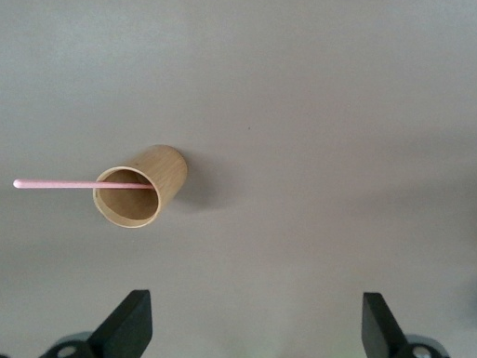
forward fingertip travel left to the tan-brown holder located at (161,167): 0.31 m
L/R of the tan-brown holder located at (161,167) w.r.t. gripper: Left
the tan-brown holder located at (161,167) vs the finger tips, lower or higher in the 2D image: Higher
